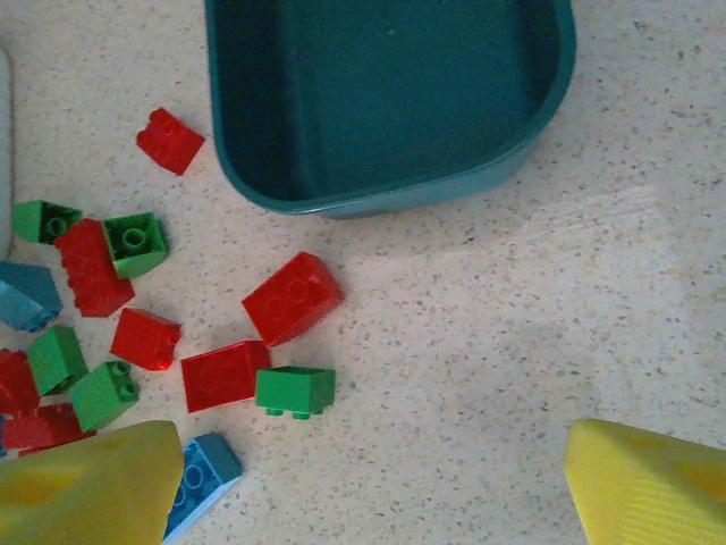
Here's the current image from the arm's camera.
Cam view up-or-down from the gripper's centerline for the dark teal plastic tray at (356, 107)	up
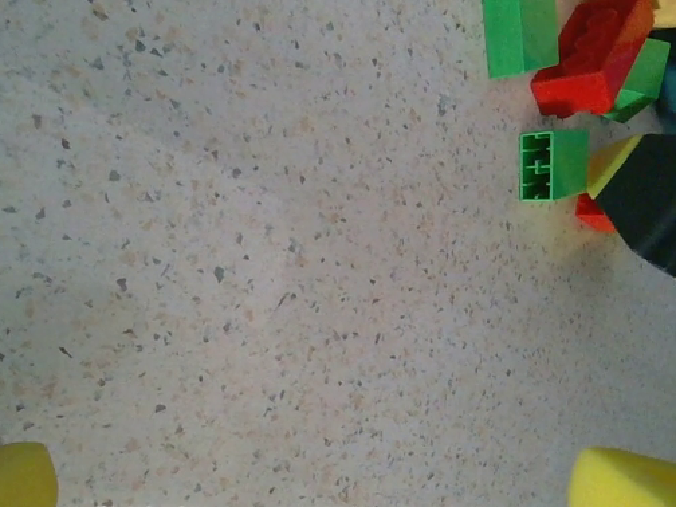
Cam view up-or-down from the gripper's centerline for the small red plastic brick at (602, 36)	up
